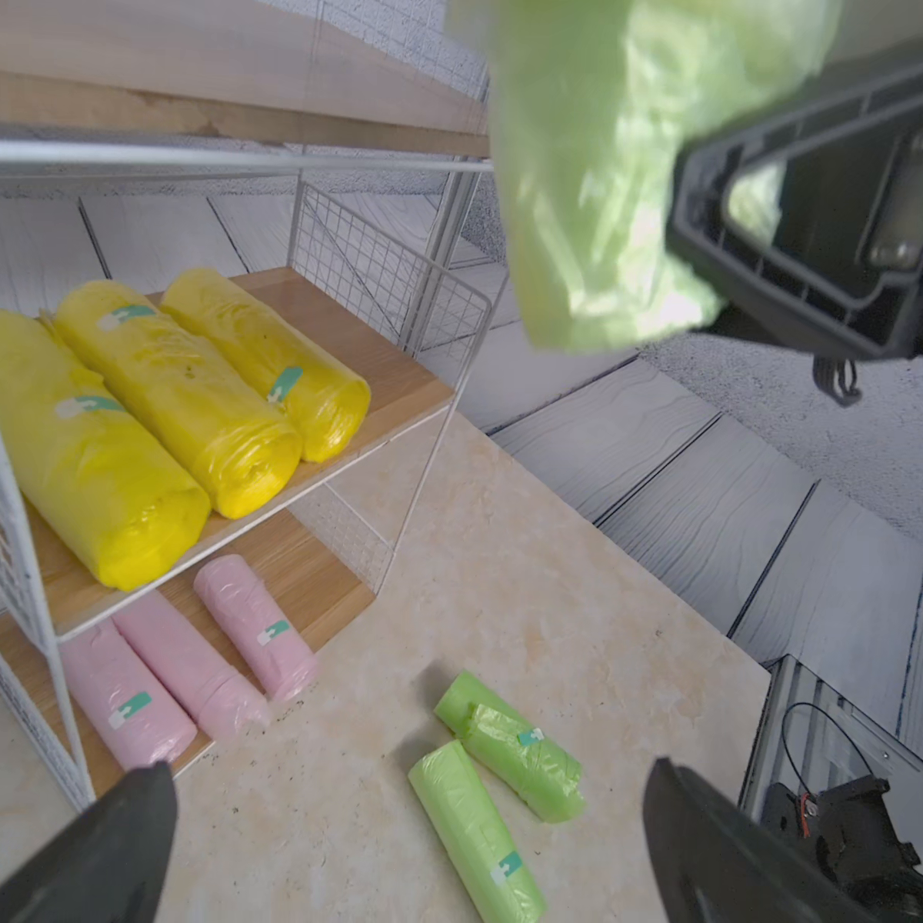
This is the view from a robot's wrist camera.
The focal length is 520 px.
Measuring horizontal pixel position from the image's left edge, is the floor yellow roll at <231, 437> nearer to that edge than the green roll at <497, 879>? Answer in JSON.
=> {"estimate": "yes"}
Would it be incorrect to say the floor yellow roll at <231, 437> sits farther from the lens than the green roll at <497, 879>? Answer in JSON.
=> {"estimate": "yes"}
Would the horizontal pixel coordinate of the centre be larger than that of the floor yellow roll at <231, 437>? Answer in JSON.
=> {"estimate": "yes"}
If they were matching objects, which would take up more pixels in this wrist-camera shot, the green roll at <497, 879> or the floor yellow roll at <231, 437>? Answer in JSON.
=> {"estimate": "the floor yellow roll"}
